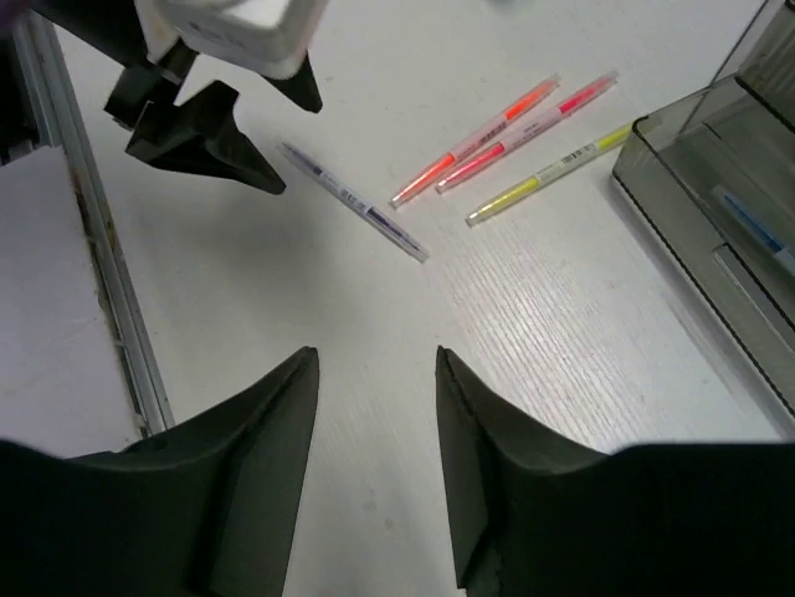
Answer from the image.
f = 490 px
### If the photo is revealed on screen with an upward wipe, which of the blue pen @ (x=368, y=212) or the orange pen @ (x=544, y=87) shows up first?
the blue pen

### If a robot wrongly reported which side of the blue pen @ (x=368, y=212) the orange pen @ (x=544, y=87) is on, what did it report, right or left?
left

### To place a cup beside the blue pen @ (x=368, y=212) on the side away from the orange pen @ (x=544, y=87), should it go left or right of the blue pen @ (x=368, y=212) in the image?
left

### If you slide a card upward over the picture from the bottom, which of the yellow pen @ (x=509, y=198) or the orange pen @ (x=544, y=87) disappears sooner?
the yellow pen

